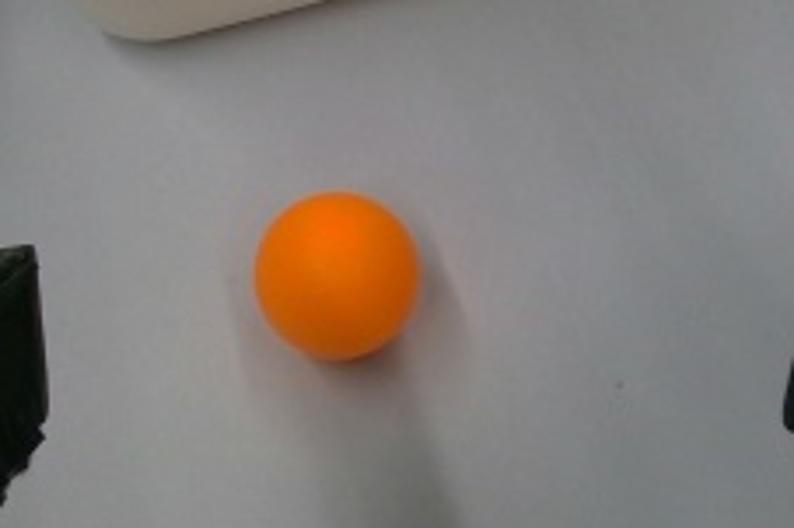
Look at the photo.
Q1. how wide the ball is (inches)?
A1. 1.5 inches.

